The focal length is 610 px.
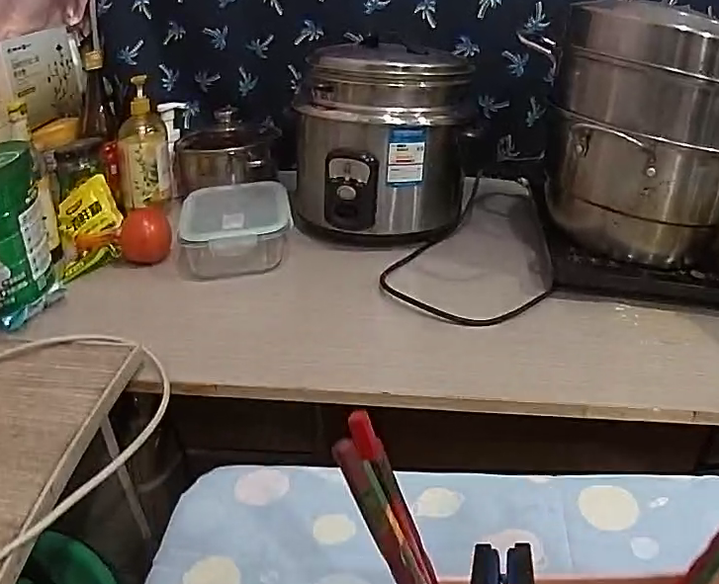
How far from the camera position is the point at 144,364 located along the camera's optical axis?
59.6 centimetres

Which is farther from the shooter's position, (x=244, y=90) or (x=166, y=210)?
(x=244, y=90)

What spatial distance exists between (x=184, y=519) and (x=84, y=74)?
0.858m

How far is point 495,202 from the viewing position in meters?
1.008

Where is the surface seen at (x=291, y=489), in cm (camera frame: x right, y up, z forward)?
(-6.3, -16.6, 50.3)

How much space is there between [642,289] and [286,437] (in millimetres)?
471

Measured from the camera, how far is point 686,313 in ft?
2.272

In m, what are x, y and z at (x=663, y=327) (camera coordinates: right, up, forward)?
(0.359, -0.035, 0.660)

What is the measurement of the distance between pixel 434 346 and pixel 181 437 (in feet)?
1.199

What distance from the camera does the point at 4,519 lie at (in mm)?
387

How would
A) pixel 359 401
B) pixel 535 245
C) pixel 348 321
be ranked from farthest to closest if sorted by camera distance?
1. pixel 535 245
2. pixel 348 321
3. pixel 359 401

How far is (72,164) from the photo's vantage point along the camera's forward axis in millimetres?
840

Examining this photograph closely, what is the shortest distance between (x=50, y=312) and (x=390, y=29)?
0.670 m

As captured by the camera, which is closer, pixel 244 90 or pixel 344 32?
pixel 344 32

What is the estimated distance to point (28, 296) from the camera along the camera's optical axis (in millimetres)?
684

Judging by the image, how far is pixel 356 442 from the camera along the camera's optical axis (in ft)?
0.765

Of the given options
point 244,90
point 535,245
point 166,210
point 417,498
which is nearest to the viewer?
point 417,498

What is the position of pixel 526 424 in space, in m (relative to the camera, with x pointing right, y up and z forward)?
(0.171, -0.135, 0.597)

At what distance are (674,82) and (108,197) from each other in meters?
0.762

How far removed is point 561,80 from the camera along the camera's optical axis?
2.307 ft

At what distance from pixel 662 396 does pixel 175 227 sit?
2.302 ft

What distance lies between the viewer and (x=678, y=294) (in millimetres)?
691

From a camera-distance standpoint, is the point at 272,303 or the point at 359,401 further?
the point at 272,303
